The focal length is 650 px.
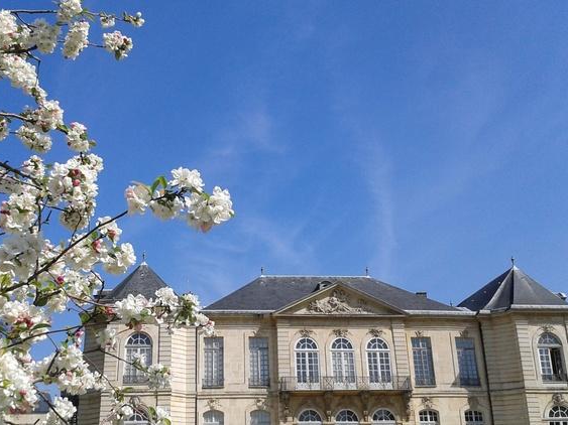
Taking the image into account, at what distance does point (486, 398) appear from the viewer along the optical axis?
2218cm

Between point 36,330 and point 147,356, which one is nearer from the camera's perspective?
point 36,330

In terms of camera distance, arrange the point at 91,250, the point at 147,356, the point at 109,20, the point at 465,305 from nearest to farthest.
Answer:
1. the point at 91,250
2. the point at 109,20
3. the point at 147,356
4. the point at 465,305

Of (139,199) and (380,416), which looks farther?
(380,416)

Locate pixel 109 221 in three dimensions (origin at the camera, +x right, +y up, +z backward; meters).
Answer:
(-1.10, -0.05, -4.08)

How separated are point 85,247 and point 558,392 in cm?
2084

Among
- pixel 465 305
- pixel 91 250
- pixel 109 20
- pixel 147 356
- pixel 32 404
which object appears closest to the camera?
pixel 32 404

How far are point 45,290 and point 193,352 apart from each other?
1785 cm

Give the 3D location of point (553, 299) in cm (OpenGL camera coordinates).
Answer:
(930, -302, -2309)

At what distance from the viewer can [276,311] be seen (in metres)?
21.7

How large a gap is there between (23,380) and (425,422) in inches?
795

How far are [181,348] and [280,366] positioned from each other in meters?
3.29

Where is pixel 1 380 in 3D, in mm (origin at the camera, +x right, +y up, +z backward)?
(-1435, -854, -3256)

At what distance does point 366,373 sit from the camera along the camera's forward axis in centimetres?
2169

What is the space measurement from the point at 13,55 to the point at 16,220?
6.08 ft

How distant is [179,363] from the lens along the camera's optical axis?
2080 centimetres

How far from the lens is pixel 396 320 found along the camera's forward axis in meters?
22.4

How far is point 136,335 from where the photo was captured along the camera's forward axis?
68.0 feet

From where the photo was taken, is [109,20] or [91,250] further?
[109,20]

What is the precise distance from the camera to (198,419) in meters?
20.5

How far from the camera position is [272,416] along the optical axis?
20.8 m

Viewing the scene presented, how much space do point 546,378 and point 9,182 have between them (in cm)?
2098

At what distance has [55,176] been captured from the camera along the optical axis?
3964 mm
